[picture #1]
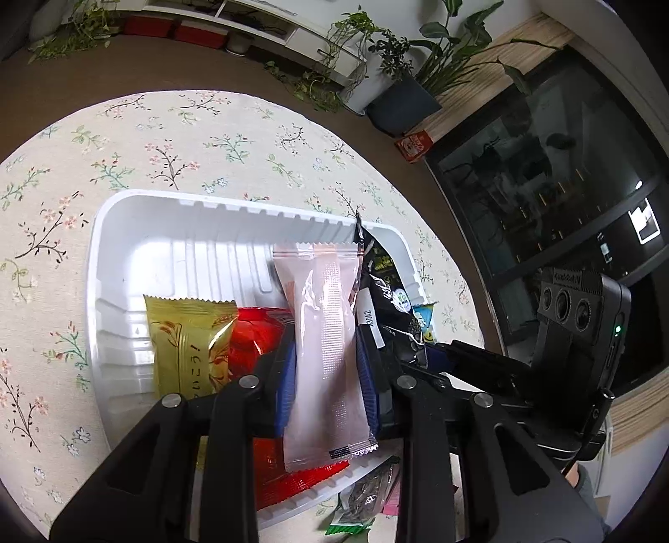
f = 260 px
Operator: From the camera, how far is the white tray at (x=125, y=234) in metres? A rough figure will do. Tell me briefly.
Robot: Around 0.12 m.
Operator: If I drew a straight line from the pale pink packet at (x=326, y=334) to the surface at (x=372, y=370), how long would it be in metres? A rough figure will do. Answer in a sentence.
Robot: The distance is about 0.03 m.
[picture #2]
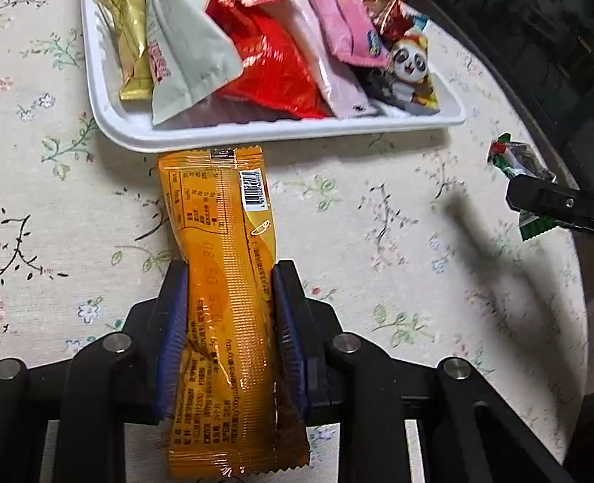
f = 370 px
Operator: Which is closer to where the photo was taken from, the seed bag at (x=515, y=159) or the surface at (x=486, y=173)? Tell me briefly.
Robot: The seed bag at (x=515, y=159), I think.
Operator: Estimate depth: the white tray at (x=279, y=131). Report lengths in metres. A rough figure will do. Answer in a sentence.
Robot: I'd say 0.16 m.
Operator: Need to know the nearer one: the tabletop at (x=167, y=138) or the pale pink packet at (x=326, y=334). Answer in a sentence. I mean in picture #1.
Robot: That's the pale pink packet.
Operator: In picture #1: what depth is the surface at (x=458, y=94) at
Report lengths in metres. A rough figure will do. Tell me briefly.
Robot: 1.67 m from the camera.
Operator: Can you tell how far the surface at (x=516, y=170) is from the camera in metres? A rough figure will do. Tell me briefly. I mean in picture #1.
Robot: 1.98 m from the camera.
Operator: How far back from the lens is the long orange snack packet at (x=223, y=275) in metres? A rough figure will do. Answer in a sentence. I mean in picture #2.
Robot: Its depth is about 0.12 m.
